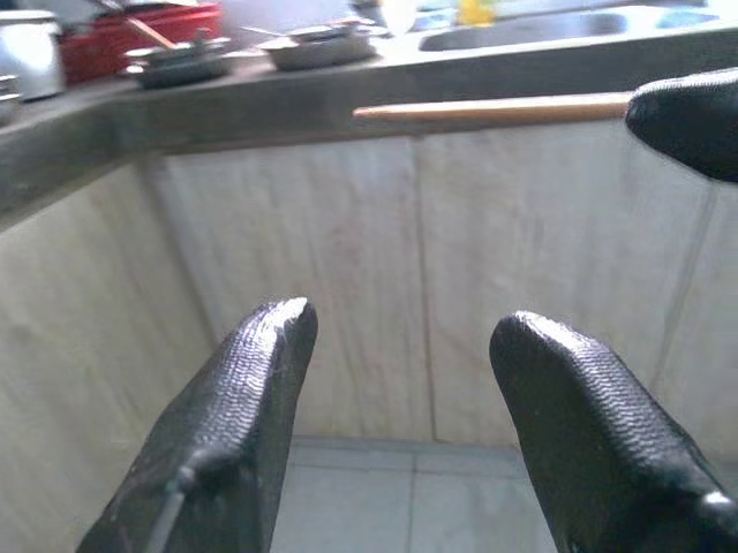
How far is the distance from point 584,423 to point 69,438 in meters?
0.688

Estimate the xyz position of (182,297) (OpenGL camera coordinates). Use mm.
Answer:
(-326, -37, -813)

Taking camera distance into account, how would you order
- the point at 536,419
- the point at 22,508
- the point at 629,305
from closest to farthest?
the point at 536,419
the point at 22,508
the point at 629,305

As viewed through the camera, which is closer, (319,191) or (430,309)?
(319,191)

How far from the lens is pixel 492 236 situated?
2.280 ft

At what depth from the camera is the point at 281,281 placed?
2.690ft

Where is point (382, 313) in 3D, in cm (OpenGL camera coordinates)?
(2.1, -6.6, -82.4)

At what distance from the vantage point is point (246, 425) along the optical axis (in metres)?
0.060

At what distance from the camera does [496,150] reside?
24.39 inches

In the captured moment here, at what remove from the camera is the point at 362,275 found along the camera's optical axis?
2.568 ft

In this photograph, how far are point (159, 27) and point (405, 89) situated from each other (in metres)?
0.576

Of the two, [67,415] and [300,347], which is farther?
[67,415]

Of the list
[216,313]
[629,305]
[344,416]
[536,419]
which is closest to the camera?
[536,419]

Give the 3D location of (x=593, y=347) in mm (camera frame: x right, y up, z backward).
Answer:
(37, -12, -77)

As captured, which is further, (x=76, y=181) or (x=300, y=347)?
(x=76, y=181)

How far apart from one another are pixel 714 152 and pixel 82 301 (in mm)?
677

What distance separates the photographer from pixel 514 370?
0.310 ft

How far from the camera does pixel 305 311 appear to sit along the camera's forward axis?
3.72 inches

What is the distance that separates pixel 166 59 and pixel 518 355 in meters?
0.732

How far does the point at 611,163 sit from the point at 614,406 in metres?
0.628

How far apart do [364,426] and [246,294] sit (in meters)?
0.400

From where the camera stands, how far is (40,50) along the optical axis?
769 mm

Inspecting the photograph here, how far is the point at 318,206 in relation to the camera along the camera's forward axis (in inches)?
28.36
